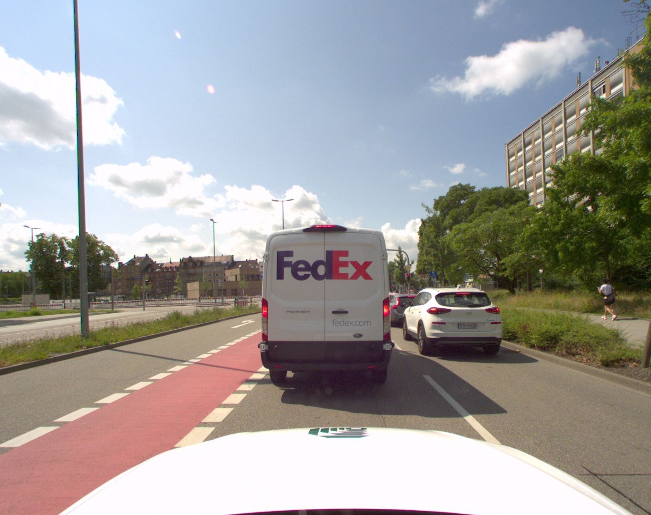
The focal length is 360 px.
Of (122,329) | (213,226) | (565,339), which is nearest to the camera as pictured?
(565,339)

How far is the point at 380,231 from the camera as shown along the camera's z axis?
18.3 ft

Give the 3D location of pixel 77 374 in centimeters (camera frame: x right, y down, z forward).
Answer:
(-484, 226, 687)

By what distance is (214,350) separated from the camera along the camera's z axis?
9504mm

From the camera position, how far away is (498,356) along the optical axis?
8094 millimetres

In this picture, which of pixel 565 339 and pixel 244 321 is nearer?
pixel 565 339

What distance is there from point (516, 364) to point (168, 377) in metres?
6.90

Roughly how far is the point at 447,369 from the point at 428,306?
1872 mm

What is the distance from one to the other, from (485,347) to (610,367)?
2.75 meters

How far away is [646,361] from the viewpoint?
5.90 metres

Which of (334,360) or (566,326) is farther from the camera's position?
(566,326)

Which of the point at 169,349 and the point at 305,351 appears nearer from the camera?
the point at 305,351

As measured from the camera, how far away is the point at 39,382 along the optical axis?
240 inches

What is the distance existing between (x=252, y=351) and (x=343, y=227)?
5.28 m

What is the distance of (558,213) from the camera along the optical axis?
17343 millimetres

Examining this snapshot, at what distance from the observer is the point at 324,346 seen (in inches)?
202

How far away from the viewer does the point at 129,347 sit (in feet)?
33.7

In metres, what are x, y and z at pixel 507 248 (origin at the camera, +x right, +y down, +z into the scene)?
(15.02, -0.62, 29.29)

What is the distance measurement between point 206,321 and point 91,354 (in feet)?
28.0

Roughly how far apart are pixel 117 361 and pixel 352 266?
6.22 m

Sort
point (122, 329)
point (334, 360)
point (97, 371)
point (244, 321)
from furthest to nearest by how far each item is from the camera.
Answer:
point (244, 321)
point (122, 329)
point (97, 371)
point (334, 360)

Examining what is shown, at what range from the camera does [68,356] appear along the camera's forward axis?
8527 millimetres

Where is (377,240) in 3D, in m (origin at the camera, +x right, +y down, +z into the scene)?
(0.80, -0.24, 5.47)
